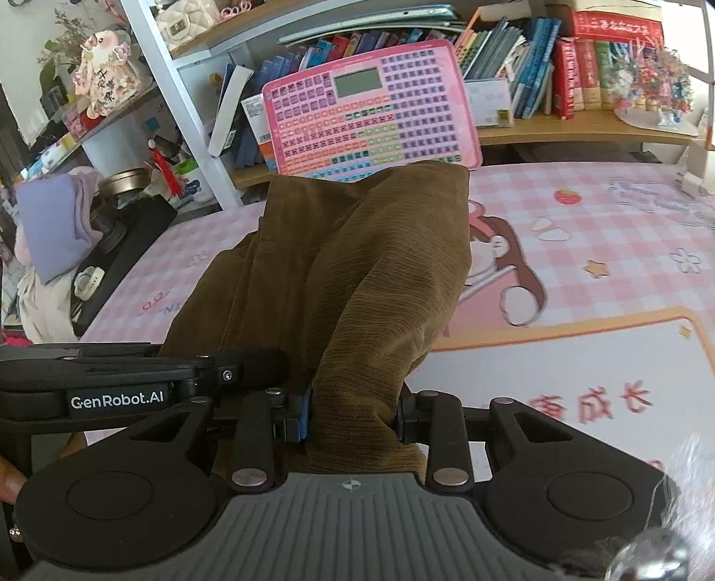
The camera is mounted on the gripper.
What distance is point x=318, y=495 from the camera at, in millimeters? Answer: ~52 millimeters
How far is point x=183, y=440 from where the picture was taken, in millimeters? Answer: ~63 millimeters
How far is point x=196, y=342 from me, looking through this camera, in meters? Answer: ~0.161 meters
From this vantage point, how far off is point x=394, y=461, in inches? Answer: ~3.9 inches
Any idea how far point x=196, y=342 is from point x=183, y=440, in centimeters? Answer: ~10.9 centimeters
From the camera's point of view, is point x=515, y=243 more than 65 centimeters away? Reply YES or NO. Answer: NO
